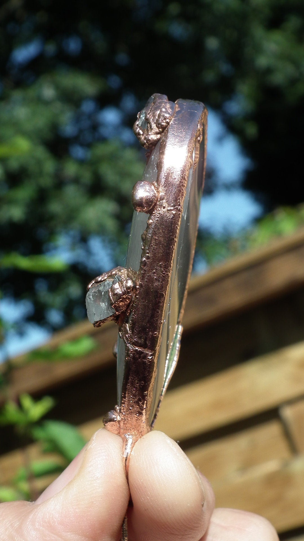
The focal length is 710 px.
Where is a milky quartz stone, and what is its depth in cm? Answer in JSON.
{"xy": [99, 301], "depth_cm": 12.4}
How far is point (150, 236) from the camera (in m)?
0.119
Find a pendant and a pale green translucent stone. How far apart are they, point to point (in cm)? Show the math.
Pendant: at (153, 264), depth ≈ 11.9 cm
Pale green translucent stone: at (177, 279), depth ≈ 13.4 cm
Difference in the image plane ≈ 0.5 cm
Depth difference = 13.4 − 11.9 = 1.5 cm
Total distance = √(difference in the image plane² + depth difference²) = √(0.5² + 1.5²) = 1.6 cm
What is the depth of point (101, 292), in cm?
12.3
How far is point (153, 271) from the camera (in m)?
0.119
